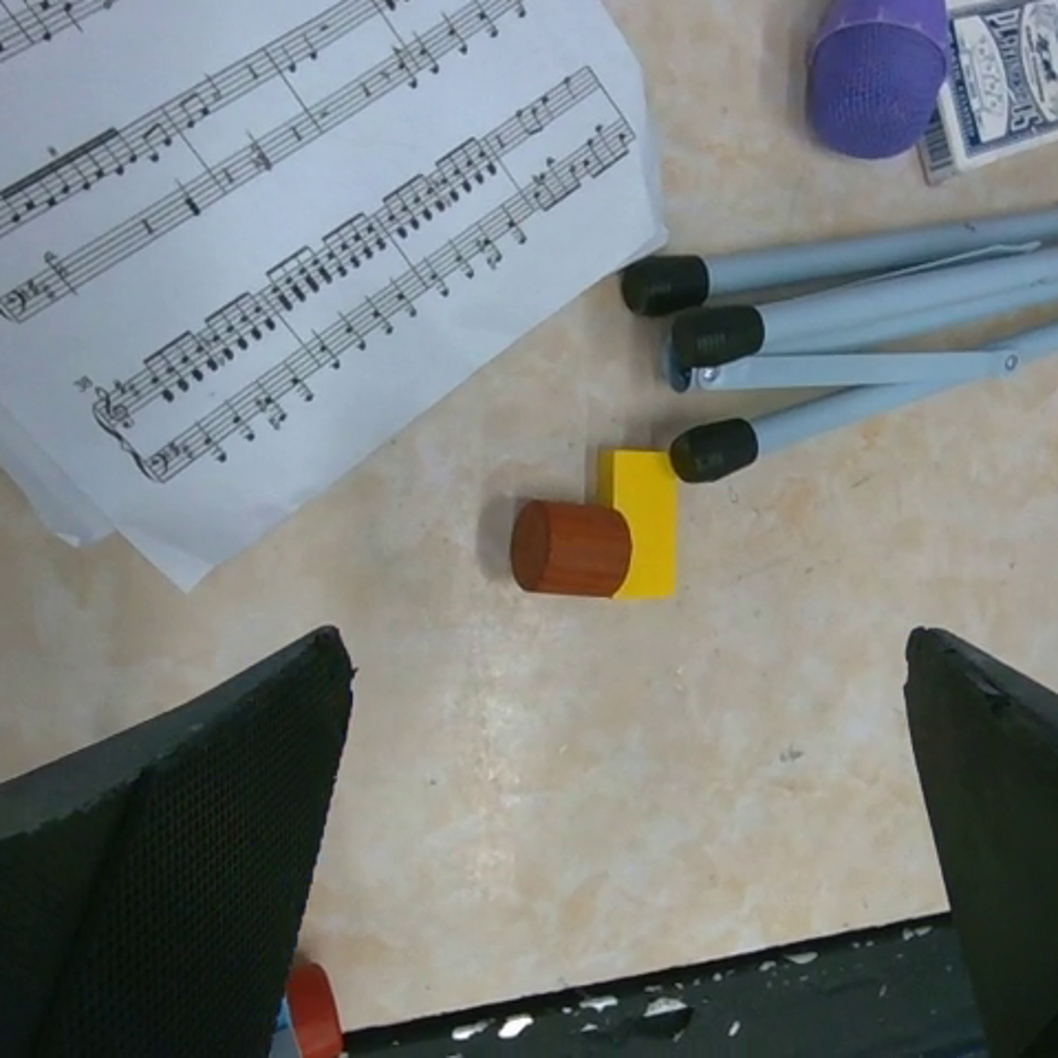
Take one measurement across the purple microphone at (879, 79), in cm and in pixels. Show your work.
Real span ≈ 4.6 cm
Opposite edges: (810, 79), (944, 79)
Span in pixels = 944 - 810 = 134 px
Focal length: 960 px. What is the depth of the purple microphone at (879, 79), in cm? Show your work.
Depth = focal length · real span / span in pixels = 960 · 4.6 / 134 = 33.0 cm
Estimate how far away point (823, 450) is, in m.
0.374
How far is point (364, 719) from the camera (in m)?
0.292
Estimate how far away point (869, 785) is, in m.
0.398
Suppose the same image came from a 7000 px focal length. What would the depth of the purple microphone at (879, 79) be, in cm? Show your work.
Depth = focal length · real span / span in pixels = 7000 · 4.6 / 134 = 240.3 cm
